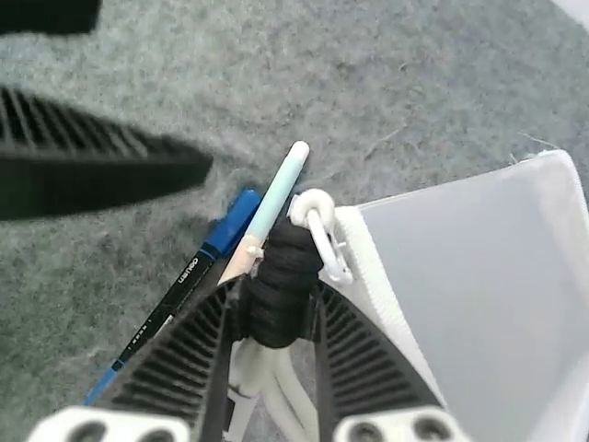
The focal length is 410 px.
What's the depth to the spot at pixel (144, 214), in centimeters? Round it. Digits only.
23

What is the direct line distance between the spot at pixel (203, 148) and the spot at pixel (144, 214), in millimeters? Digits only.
53

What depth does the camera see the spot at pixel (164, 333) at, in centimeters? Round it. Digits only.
10

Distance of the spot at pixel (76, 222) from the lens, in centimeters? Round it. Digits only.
23

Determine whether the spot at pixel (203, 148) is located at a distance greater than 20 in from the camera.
no

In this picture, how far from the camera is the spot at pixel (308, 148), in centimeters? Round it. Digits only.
26

